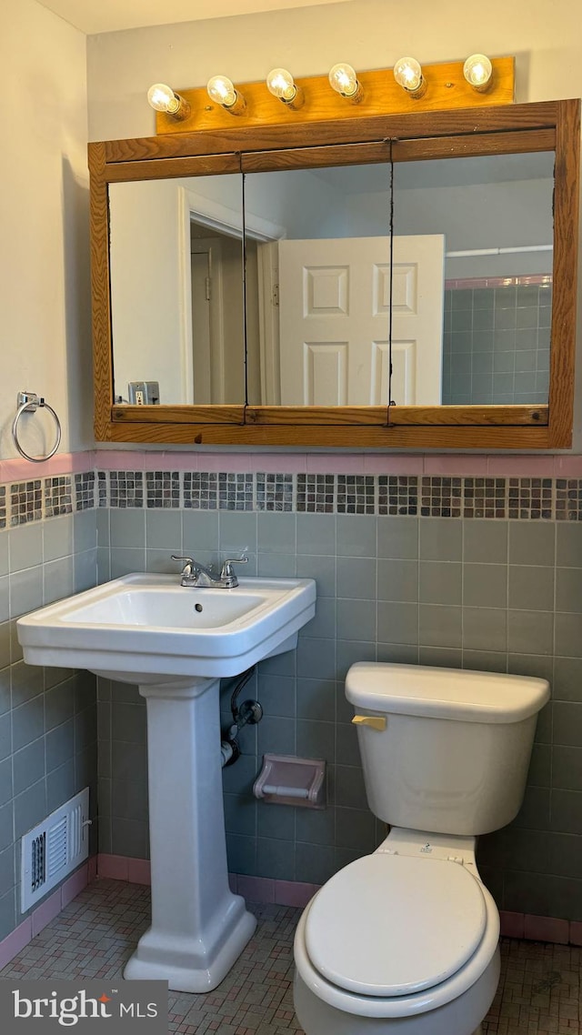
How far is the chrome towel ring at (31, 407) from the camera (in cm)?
221.9
